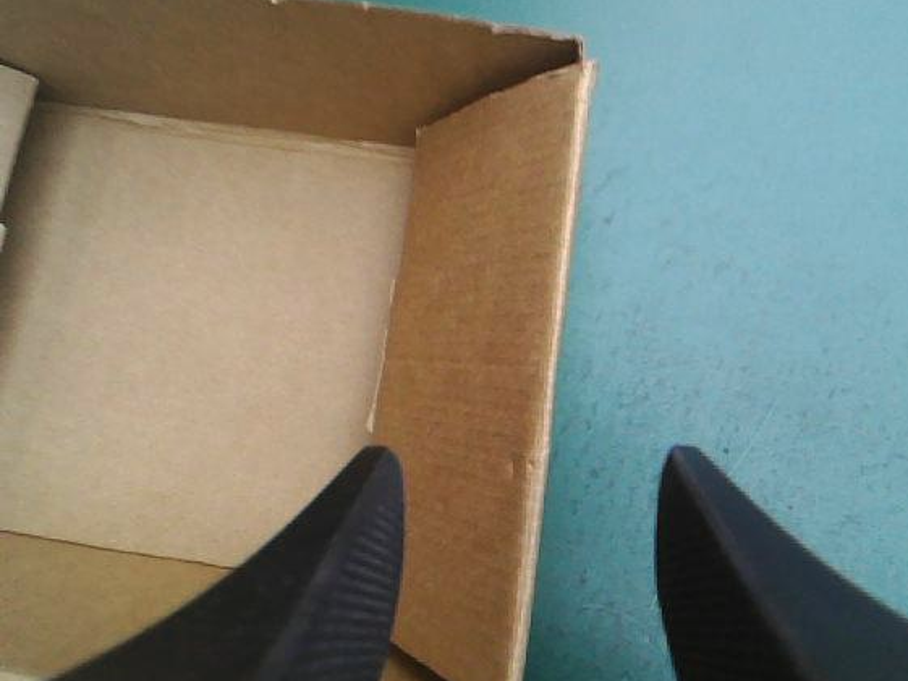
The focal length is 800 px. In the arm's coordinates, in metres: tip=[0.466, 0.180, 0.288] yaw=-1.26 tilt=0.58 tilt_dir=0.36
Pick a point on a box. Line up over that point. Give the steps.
Box: at (288, 211)
Going straight down, the gripper lands at: (530, 490)
Offset right in the picture ≈ -0.106 m
Offset up in the picture ≈ 0.112 m
Picture right, in the arm's axes = (cos(yaw), sin(yaw)) = (cos(-1.26), sin(-1.26)) = (0.306, -0.952)
Picture up, in the arm's axes = (-sin(yaw), cos(yaw)) = (0.952, 0.306)
Move = offset right × picture right + offset up × picture up = -0.106 × (0.306, -0.952) + 0.112 × (0.952, 0.306) = (0.074, 0.135) m
Goal = tip + move = (0.466, 0.180) + (0.074, 0.135) = (0.540, 0.315) m
Length of the move = √(0.074² + 0.135²) = 0.154 m
Lined up to begin with (within 0.02 m)? 0.154 ≥ 0.02, so no
